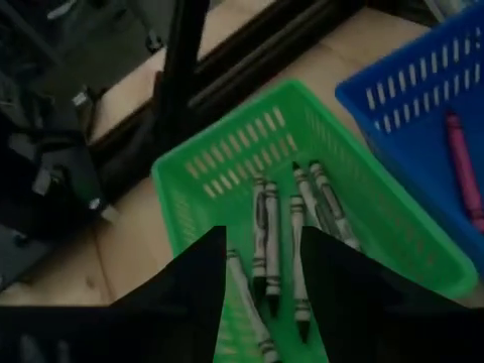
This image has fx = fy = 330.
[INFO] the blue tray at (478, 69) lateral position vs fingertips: right: 13.7 centimetres
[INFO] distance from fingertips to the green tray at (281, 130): 12.9 centimetres
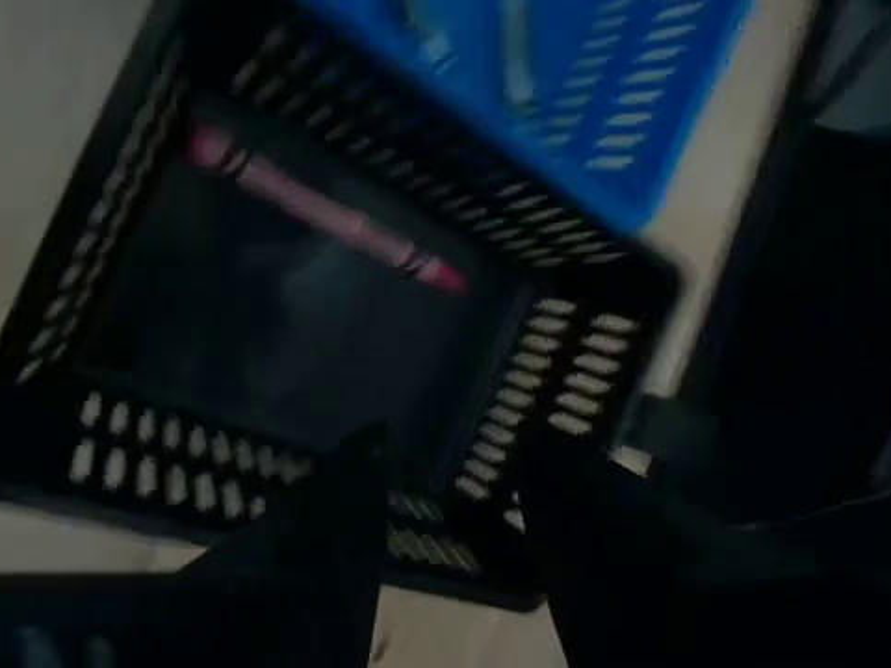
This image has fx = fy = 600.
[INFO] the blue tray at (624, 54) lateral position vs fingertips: right: 5.7 centimetres
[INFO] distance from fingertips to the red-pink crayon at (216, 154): 10.5 centimetres
